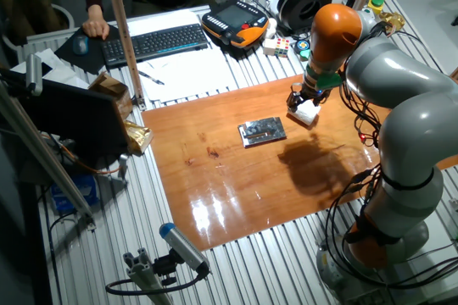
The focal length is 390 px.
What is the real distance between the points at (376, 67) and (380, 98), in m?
0.069
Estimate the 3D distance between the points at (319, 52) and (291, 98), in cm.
24.7
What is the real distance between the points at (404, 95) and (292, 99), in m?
0.469
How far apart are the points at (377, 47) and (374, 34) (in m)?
0.148
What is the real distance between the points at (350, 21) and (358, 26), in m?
0.029
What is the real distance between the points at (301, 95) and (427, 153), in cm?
58.4
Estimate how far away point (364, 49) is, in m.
0.868
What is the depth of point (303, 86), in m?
1.225
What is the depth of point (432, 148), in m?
0.707
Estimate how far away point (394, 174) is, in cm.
78.5
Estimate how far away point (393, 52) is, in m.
0.837
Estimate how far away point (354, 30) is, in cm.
96.4
